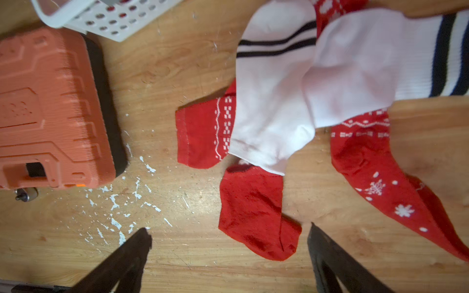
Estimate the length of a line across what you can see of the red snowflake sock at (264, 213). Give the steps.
Physical size: about 11.8 cm
Edges: (220, 196), (301, 228)
Size in pixels = sqrt((301 - 220)^2 + (228 - 196)^2) = 87 px
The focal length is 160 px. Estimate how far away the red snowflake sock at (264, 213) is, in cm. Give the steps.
Distance = focal length * physical size / size in pixels = 160 * 11.8 / 87 = 21.7 cm
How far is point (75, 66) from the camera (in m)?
0.199
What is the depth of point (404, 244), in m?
0.202
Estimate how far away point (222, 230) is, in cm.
23.1
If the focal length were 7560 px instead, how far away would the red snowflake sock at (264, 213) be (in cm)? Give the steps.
Distance = focal length * physical size / size in pixels = 7560 * 11.8 / 87 = 1025.4 cm
